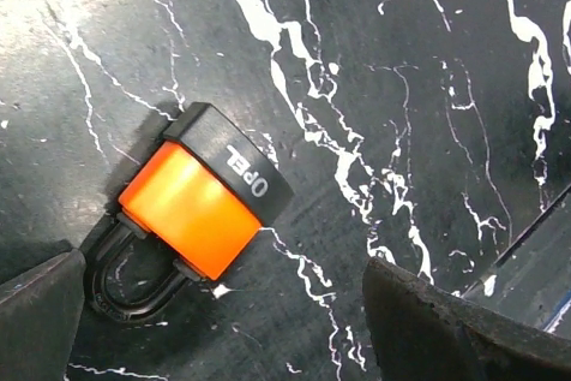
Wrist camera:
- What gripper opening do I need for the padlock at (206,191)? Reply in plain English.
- I'd estimate 1.6 in.
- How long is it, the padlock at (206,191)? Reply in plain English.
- It's 2.9 in long.
